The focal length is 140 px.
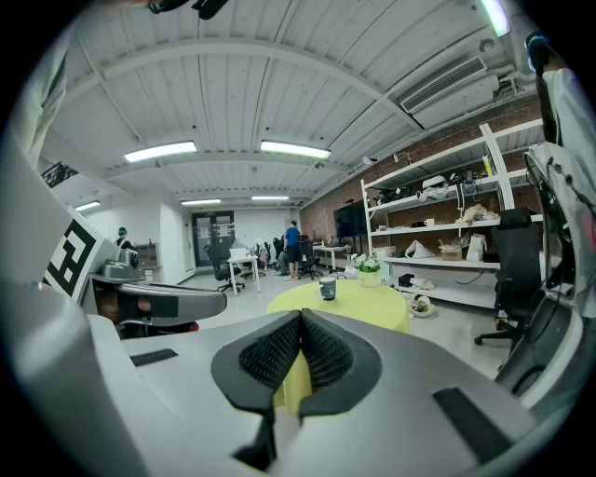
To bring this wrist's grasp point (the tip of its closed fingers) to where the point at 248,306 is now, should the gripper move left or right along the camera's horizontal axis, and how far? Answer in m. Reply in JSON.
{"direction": "left", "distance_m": 0.992}

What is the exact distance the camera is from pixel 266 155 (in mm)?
2948

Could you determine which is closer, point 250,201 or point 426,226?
point 426,226

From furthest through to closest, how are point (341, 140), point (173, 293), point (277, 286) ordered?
point (277, 286) → point (341, 140) → point (173, 293)

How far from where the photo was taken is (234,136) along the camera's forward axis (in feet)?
7.27

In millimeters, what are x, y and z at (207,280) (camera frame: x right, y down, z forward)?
(-3342, 1480, 4425)

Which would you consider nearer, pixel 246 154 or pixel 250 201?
pixel 246 154

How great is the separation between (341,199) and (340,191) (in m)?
0.29

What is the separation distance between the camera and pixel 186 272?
4584mm

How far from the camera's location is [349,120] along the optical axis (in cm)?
206.5

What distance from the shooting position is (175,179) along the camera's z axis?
3.08 metres

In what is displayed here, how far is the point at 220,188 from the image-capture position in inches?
170.69

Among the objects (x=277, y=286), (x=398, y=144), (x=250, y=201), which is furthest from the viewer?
(x=250, y=201)

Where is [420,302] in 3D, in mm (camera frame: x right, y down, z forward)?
(1557, 809, 1401)

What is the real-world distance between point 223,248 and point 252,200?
2.50 metres

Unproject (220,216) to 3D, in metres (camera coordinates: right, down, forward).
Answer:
(-3.638, -1.059, 5.866)

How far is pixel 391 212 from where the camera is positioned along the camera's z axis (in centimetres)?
267.2

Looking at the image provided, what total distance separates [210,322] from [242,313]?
56.3cm

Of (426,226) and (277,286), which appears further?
(277,286)

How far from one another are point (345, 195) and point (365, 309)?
413.5 cm

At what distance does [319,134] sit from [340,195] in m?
2.19

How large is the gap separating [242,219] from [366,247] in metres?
5.26

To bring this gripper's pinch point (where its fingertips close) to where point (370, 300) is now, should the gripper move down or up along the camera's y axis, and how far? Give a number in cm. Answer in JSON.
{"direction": "down", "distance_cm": 22.7}

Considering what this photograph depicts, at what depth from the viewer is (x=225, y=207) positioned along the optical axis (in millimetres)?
5823

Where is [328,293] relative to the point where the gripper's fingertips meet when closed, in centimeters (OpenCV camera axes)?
(14.0, 19.8, 52.7)

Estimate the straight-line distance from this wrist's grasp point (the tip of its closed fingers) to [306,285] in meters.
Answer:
0.86

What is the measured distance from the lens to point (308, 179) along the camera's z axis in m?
4.64
